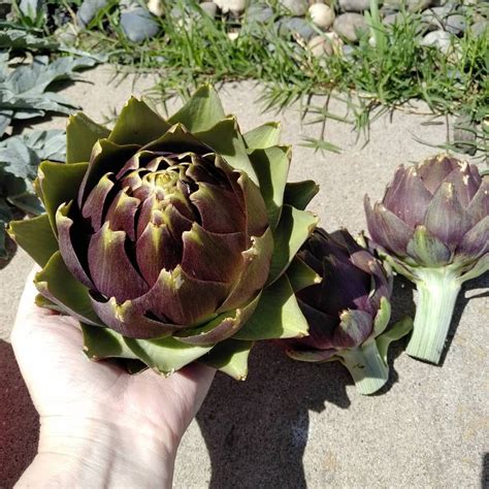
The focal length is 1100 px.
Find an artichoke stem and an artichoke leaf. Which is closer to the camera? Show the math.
Artichoke stem: at (433, 313), depth ≈ 62.9 cm
Artichoke leaf: at (165, 353), depth ≈ 50.7 cm
Compare the depths: 50.7 < 62.9
Closer to the camera: artichoke leaf
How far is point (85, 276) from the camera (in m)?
0.499
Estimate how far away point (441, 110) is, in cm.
75.5
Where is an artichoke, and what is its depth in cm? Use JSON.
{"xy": [170, 237], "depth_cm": 49.0}
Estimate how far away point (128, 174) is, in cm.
50.7
